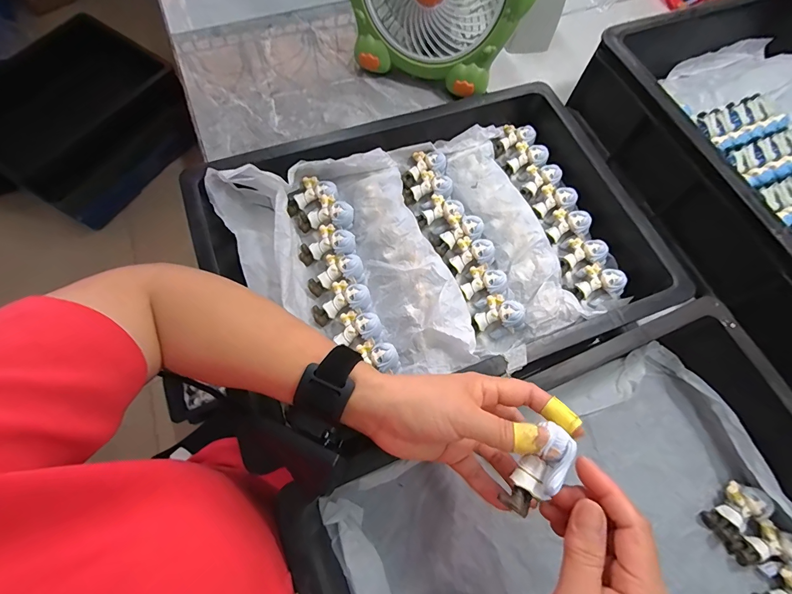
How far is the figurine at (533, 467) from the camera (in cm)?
23.5
